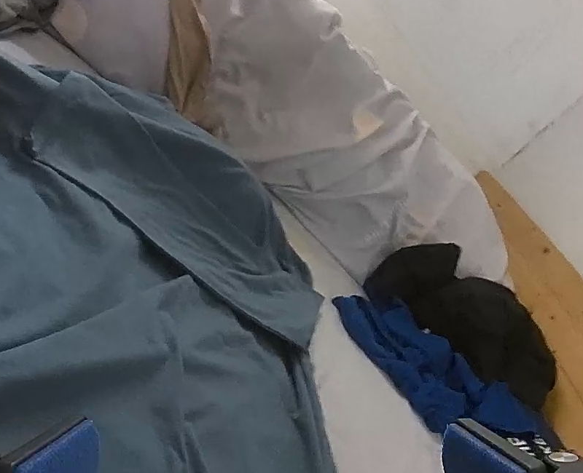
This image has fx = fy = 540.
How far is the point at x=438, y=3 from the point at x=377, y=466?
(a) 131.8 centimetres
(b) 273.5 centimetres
a
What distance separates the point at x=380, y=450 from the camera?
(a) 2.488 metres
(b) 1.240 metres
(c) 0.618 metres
c
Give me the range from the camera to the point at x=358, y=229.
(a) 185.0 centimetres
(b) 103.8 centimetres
b
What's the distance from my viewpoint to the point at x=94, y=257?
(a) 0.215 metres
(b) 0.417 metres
b
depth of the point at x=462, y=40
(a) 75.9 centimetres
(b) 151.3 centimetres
b
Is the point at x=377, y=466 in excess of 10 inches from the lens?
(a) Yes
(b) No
a
